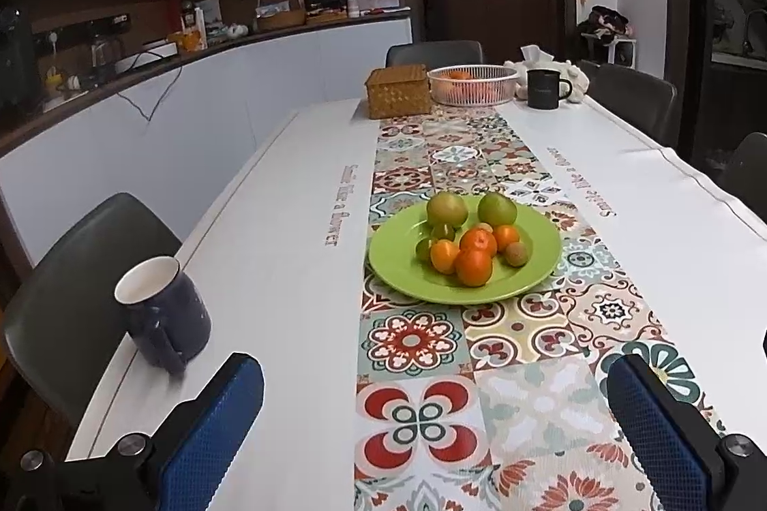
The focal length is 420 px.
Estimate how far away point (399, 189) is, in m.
0.660
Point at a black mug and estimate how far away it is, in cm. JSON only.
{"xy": [168, 323], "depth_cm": 33.1}
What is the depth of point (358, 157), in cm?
80.2
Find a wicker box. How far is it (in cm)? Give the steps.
Pixel: (396, 90)
Endpoints: (368, 94), (429, 87)
Size in pixels = sqrt((429 - 368)**2 + (94 - 87)**2) = 61 px
True size ~ 15.3 cm
Depth = focal length * true size / size in pixels = 420 * 15.3 / 61 = 105.3 cm
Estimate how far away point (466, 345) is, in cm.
37.0
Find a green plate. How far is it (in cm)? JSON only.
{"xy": [392, 256], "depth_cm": 47.6}
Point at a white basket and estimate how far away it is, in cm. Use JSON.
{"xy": [491, 84], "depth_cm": 102.6}
